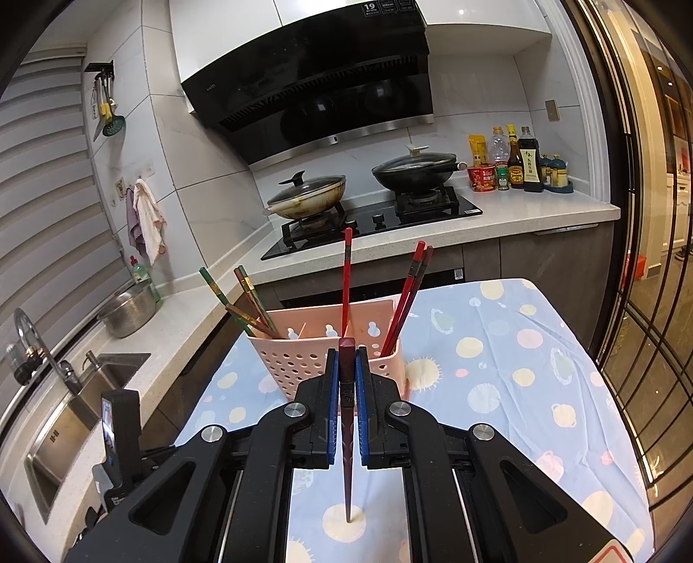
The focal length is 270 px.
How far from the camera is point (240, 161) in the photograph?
1.120 metres

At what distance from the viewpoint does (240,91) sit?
28.33 inches

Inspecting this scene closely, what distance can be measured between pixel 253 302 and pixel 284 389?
134mm

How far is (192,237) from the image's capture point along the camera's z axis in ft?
2.594

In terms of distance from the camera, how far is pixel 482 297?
1.575 feet

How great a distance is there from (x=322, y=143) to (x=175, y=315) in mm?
920

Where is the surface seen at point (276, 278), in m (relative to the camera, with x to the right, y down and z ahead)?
(-0.224, -0.038, 0.814)

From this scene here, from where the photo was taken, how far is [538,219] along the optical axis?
608mm

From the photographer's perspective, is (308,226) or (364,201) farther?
(364,201)

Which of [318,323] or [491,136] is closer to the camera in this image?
[318,323]

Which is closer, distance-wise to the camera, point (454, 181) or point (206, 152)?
point (206, 152)

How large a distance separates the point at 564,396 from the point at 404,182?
2.606ft

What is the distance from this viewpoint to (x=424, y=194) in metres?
0.913

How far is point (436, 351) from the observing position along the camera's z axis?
41.0cm

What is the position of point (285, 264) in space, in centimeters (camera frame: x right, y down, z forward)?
(-19.2, -8.1, 80.1)

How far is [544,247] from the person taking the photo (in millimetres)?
655

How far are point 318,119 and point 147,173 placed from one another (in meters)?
0.718

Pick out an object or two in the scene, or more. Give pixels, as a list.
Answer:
- dark red chopstick (348,433)
